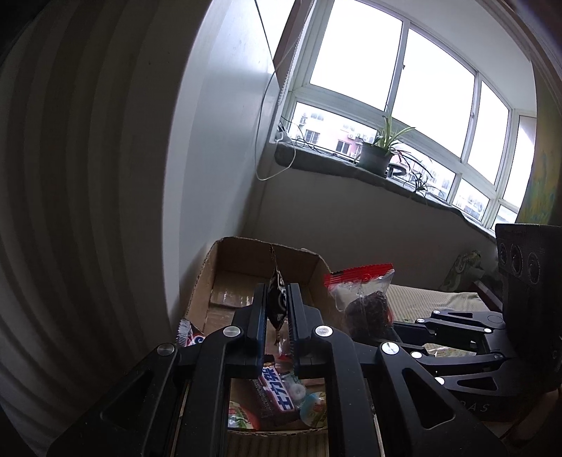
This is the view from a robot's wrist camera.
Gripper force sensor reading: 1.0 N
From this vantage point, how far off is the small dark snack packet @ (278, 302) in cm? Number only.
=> 12
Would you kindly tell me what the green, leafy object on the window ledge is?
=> A potted plant
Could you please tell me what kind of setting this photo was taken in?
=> Indoors, in a room with large windows
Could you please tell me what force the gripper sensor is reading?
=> The gripper force sensor is reading 1.0 N.
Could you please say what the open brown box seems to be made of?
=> It seems to be made of cardboard.
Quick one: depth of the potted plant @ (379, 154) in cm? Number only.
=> 75
